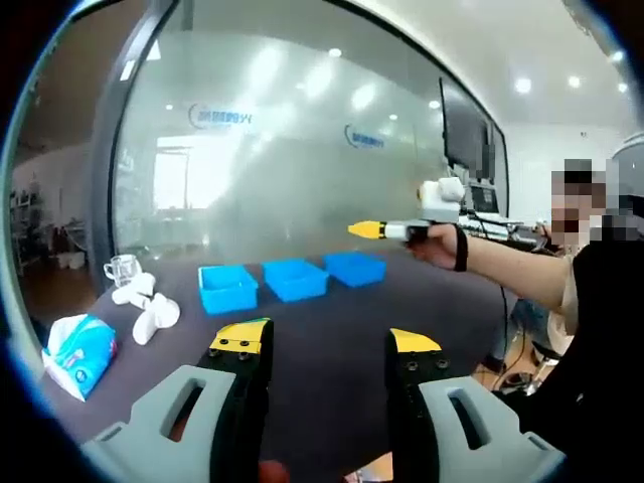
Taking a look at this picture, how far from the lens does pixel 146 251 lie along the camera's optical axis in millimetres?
531

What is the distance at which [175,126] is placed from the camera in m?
0.52

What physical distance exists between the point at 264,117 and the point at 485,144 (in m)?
1.21

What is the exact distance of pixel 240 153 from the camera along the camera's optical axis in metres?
0.67

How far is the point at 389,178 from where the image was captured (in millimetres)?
1050

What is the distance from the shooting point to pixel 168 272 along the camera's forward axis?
0.53 m

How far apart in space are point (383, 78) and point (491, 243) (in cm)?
111.8

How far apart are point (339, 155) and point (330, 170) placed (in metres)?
0.08

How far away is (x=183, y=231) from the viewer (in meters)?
0.60

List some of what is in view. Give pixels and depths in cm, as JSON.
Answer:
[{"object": "dark counter", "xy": [332, 317], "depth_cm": 38.1}]

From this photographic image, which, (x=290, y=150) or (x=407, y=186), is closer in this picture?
(x=290, y=150)

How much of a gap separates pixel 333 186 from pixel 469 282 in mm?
636

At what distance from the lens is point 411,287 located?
52.4 centimetres

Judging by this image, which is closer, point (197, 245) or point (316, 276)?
point (316, 276)

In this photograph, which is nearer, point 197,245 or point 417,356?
point 417,356

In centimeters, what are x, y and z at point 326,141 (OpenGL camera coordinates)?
(-0.7, 37.8, -83.5)

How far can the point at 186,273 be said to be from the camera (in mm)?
549

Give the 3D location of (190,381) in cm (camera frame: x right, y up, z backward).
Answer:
(-4.3, -4.7, -4.4)
